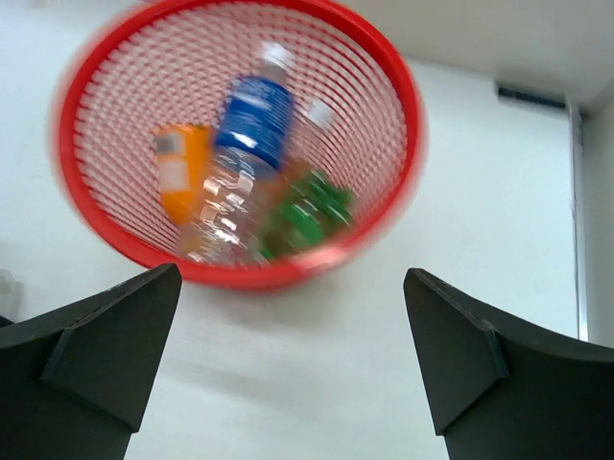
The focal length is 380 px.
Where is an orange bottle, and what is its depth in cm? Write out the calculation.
Pixel: (180, 172)
Opposite edges: (158, 174), (204, 174)
Size in the image = 204 - 158 = 46 px
Real size ~ 4.1 cm
Depth = focal length * real size / size in the image = 380 * 4.1 / 46 = 33.9 cm
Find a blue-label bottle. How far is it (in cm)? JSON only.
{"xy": [254, 120], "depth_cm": 31.1}
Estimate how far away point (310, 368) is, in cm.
41.2
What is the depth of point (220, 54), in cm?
34.3
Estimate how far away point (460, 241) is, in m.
0.479
